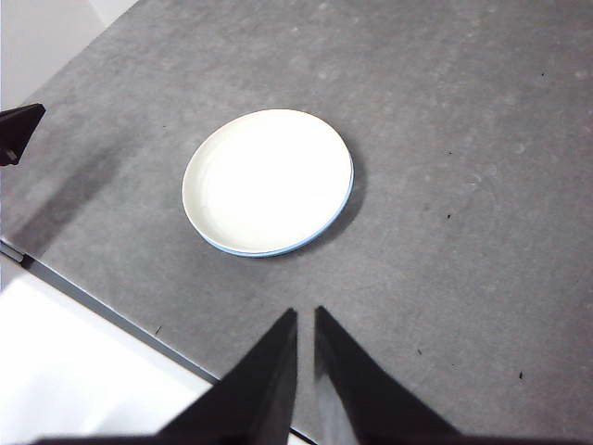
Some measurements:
> What is the distance between the camera and the thin blue plate at (334, 211)? Reply in plain English.
Maybe 17.7 inches.
> Report the depth value at the point at (280, 158). Reply in plain English.
The camera is 20.7 inches from the point at (280, 158).
> Is the white plate at (267, 181) less than 30 inches from the camera? Yes or no?
yes
> What is the direct line distance between the thin blue plate at (334, 211) and the white plate at (267, 181)? Reply in plain English.
Just about 4.2 inches.
> The point at (479, 203) is how far from the camera? Reply in plain English.
That's 17.3 inches.
> What's the distance between the point at (39, 340) and the point at (369, 106)? Reply in plain English.
Around 19.1 inches.
